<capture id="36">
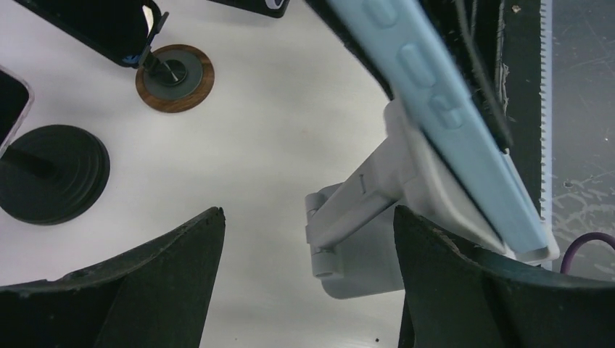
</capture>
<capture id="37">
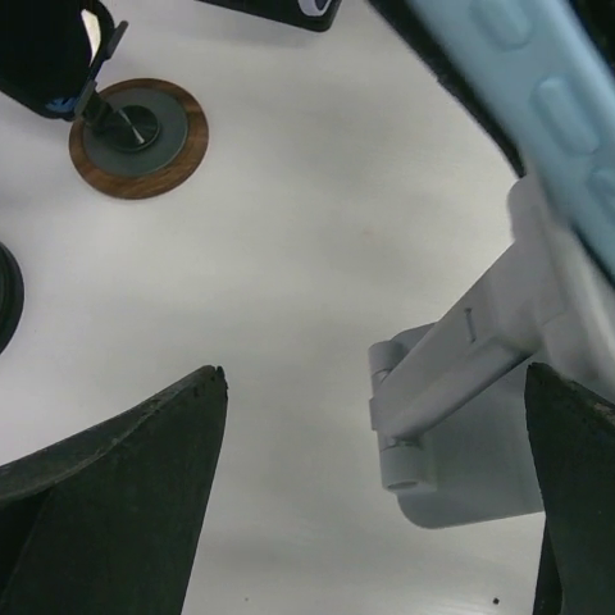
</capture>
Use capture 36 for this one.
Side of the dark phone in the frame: left.
